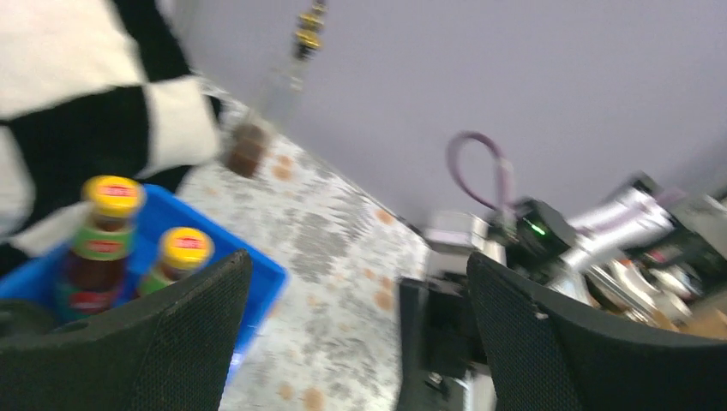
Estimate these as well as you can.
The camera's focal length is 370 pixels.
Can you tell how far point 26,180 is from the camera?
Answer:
Approximately 32.5 centimetres.
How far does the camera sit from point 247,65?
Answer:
Approximately 78.1 centimetres.
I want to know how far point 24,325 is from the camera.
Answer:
Approximately 25.4 centimetres.
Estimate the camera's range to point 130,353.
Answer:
Approximately 7.1 centimetres.
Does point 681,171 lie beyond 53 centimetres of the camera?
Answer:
Yes.
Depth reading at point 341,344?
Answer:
Approximately 53.8 centimetres.
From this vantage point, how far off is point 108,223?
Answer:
Approximately 27.8 centimetres.
